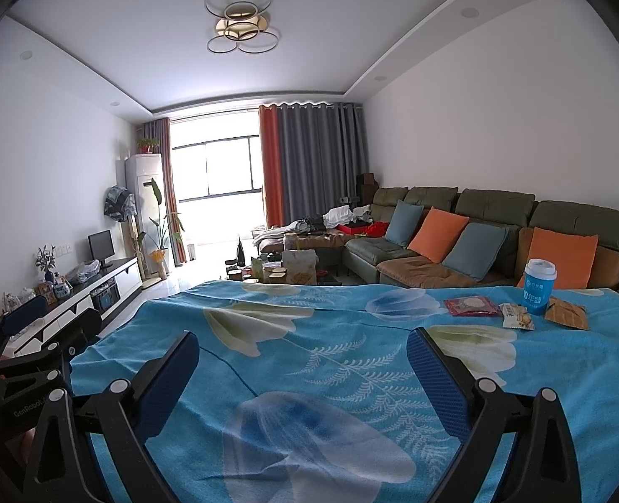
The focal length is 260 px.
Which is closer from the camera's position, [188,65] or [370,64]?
[188,65]

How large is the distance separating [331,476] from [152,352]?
0.245 meters

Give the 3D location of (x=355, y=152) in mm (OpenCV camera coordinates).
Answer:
(696, -1497, 3633)

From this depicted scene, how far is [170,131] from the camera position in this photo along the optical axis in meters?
3.106

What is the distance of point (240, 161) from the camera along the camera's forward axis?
3.733 metres

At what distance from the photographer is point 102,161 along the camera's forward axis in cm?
219.2

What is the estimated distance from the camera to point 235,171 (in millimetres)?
3765

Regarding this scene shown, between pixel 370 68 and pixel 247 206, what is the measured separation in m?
2.712

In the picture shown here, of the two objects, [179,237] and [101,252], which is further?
[179,237]

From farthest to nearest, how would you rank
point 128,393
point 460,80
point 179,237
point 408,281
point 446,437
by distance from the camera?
point 179,237
point 460,80
point 408,281
point 446,437
point 128,393

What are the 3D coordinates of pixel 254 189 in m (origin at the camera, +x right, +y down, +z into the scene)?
(-0.843, -0.966, 3.849)

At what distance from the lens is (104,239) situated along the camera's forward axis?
216.4cm

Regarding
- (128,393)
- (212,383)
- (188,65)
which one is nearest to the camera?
(128,393)

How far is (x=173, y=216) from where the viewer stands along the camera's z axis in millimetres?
3265

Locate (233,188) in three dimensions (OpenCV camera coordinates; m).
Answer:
(-1.182, -0.991, 3.819)

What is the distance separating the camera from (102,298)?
1.649 meters

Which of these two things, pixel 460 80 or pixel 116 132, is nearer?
pixel 460 80

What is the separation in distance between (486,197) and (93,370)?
6.527 feet

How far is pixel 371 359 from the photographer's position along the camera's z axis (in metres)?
0.244

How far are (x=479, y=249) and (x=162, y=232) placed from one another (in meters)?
3.485

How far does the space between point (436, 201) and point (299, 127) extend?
7.823 feet

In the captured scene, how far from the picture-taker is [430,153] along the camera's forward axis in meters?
2.215

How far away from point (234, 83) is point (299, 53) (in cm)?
98.4
